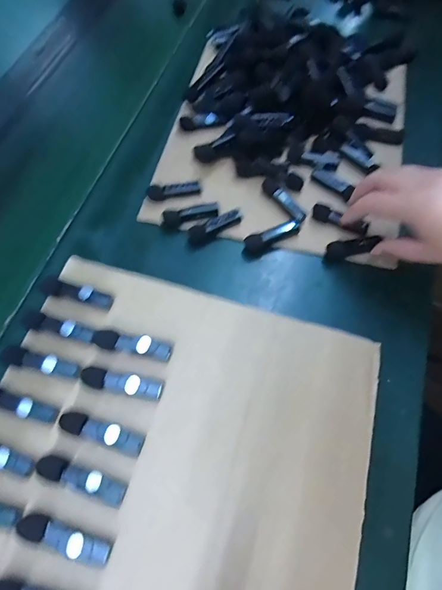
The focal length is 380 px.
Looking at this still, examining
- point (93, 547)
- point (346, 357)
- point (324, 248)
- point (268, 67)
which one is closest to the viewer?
point (93, 547)

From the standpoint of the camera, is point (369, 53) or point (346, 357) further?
point (369, 53)

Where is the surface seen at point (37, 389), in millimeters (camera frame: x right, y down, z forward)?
(-145, 75, 304)

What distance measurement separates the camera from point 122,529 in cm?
26.4

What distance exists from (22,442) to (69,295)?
0.122 m

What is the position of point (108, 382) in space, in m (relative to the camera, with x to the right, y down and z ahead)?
(-0.090, 0.070, 0.306)

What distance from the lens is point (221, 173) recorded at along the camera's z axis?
46.0 cm

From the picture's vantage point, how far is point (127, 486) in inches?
10.89

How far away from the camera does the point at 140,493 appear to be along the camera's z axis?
0.907 ft

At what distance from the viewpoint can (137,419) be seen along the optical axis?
299 mm

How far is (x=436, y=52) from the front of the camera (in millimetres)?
553

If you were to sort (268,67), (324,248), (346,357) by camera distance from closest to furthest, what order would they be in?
(346,357), (324,248), (268,67)

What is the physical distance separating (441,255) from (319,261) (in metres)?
0.120

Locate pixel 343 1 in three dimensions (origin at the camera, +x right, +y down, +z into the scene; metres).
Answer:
(0.206, -0.493, 0.642)

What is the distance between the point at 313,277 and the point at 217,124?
0.763ft

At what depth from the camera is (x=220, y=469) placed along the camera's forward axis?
0.970 ft

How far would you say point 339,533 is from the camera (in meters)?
0.275

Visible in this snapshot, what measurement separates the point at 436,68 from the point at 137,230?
0.498 metres

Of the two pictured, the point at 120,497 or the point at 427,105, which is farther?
the point at 427,105

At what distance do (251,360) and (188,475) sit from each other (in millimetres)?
102

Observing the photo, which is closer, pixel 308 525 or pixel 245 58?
pixel 308 525

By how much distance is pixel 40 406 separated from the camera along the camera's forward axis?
11.78 inches

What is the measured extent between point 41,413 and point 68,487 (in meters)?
0.059
